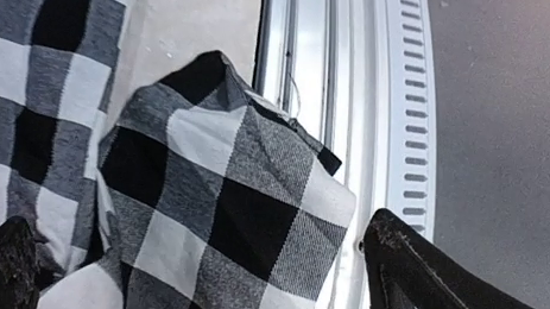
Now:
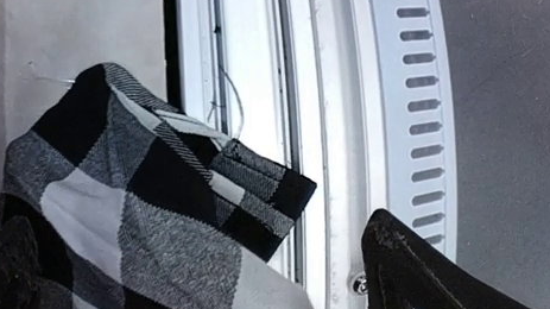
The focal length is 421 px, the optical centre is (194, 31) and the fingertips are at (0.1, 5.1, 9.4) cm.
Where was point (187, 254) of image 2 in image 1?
[283, 143]
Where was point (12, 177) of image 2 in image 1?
[136, 110]
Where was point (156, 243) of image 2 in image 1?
[265, 134]
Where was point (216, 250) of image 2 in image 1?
[301, 145]
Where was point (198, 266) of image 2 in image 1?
[290, 151]
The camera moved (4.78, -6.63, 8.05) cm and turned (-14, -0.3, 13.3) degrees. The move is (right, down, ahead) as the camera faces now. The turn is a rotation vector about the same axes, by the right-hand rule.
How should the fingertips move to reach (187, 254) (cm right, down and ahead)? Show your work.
Match in image 1: (283, 143)
Lens distortion: large, but it has little effect on this depth
Without the rotation = (283, 143) rotated by (14, 0.3, -13.3) degrees = (294, 16)
Parallax in y = 16 - 254 = -238 px
Pixels from centre = 16 - 31 = -15 px
Depth = (focal length * move down - pixels from centre * move ahead) / parallax = (421 * (-6.63) - (-15) * 8.05) / (-238) = (-2791.23 - (-120.75)) / (-238) = -2670.48 / (-238) = 11.2 cm
Right of the camera ≈ -0.2 cm
Down from the camera ≈ 6.6 cm
From the fingertips = (right, down, depth) - fingertips = (-0.2, 6.6, 11.2) - (0.1, 5.1, 9.4) = (-0.3, 1.5, 1.8) cm
Between the fingers? no
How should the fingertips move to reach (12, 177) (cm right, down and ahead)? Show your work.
Match in image 1: (136, 110)
Lens distortion: too large to triangulate
Depth by eye ≈ 15.3 cm
Right of the camera ≈ -7.4 cm
Down from the camera ≈ 5.9 cm
From the fingertips = (right, down, depth) - fingertips = (-7.4, 5.9, 15.3) - (0.1, 5.1, 9.4) = (-7.5, 0.8, 5.9) cm
Between the fingers? no
